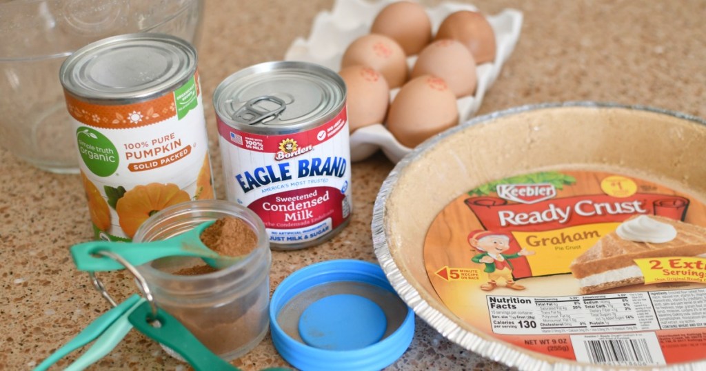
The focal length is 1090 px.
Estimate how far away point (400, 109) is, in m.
0.69
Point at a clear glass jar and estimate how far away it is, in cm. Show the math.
Pixel: (214, 292)
Opposite edges: (172, 207), (249, 349)
Size in pixels = √((249 - 172)² + (349 - 207)²) = 162 px
Actual size ≈ 8.2 cm
Depth = focal length · actual size / size in pixels = 1090 · 8.2 / 162 = 55.2 cm
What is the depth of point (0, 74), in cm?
66.2
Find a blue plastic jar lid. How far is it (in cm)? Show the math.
Pixel: (340, 318)
Opposite edges: (269, 312), (414, 323)
Size in pixels = √((414 - 269)² + (323 - 312)²) = 145 px
Actual size ≈ 7.7 cm
Depth = focal length · actual size / size in pixels = 1090 · 7.7 / 145 = 57.9 cm
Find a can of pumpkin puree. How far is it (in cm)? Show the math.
Pixel: (137, 129)
Opposite edges: (131, 34), (131, 237)
Size in pixels = 237 - 34 = 203 px
Actual size ≈ 10.9 cm
Depth = focal length · actual size / size in pixels = 1090 · 10.9 / 203 = 58.5 cm
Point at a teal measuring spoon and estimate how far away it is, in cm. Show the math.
Pixel: (148, 252)
Opposite edges: (72, 256), (241, 257)
Size in pixels = √((241 - 72)² + (257 - 256)²) = 169 px
Actual size ≈ 8.3 cm
Depth = focal length · actual size / size in pixels = 1090 · 8.3 / 169 = 53.5 cm
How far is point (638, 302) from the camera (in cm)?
58.4
